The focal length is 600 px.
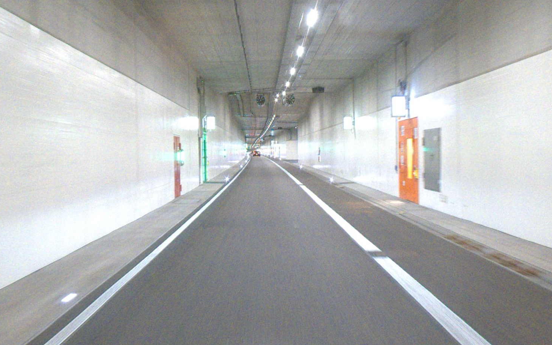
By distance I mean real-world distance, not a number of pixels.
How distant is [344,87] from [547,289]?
26885 millimetres

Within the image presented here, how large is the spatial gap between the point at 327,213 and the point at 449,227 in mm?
3722

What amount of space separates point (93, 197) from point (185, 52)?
39.4 feet

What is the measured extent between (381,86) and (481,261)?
50.2 feet

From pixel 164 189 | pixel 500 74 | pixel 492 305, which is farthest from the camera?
pixel 164 189

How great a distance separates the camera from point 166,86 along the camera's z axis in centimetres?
1811

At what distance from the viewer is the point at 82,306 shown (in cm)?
606

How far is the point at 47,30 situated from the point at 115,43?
377cm

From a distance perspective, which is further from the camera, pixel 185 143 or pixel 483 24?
pixel 185 143

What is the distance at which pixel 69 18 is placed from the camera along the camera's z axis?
911 centimetres

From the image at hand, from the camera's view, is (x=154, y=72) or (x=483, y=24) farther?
(x=154, y=72)

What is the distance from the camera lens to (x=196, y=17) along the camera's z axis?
1599cm

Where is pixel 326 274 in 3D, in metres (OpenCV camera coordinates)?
(0.64, 1.24, 7.69)

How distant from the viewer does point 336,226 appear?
12.7 m

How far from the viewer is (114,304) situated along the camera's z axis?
20.5 feet

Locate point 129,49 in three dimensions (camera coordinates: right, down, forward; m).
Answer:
(-3.22, -2.58, 13.20)

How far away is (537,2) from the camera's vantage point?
9.92m

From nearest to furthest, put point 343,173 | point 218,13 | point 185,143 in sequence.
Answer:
point 218,13
point 185,143
point 343,173

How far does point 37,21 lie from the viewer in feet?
25.7

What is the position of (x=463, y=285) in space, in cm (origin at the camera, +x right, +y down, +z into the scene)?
(223, 128, 718)

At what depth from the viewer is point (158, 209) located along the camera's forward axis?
52.5 feet

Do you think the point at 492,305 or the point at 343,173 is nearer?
the point at 492,305

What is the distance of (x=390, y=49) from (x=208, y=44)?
6498 millimetres
